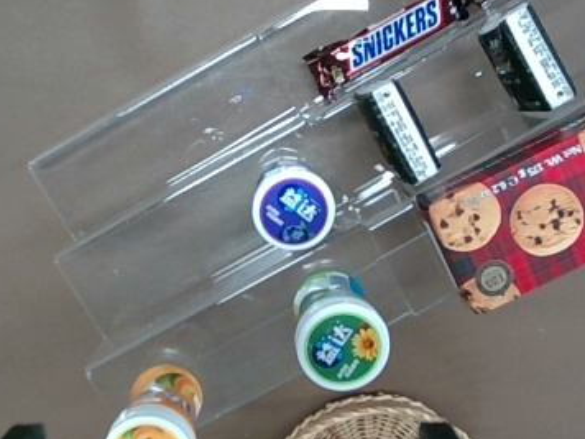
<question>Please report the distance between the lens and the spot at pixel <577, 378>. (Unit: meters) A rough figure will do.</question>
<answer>The spot at pixel <577, 378> has a depth from the camera of 0.62 meters.</answer>
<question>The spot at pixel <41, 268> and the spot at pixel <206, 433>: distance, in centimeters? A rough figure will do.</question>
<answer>The distance separating the spot at pixel <41, 268> and the spot at pixel <206, 433> is roughly 22 centimeters.</answer>
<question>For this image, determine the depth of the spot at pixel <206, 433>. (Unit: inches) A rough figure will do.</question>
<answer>The estimated depth of the spot at pixel <206, 433> from the camera is 25 inches.</answer>
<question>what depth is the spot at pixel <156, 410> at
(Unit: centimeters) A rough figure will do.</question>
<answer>The camera is separated from the spot at pixel <156, 410> by 40 centimeters.</answer>
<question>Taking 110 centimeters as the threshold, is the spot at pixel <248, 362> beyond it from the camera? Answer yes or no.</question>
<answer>no</answer>
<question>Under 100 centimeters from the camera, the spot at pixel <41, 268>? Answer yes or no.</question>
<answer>yes</answer>
